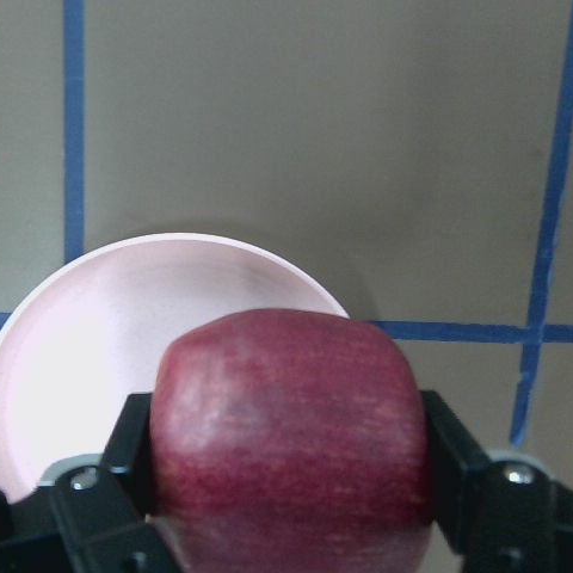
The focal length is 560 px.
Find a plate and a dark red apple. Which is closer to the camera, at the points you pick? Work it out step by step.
Plate: at (81, 345), depth ≈ 28.3 cm
Dark red apple: at (288, 418), depth ≈ 12.2 cm
Comparison: 12.2 < 28.3
Answer: dark red apple
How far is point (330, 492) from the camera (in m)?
0.118
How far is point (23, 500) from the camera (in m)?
0.109
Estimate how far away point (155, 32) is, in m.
0.267
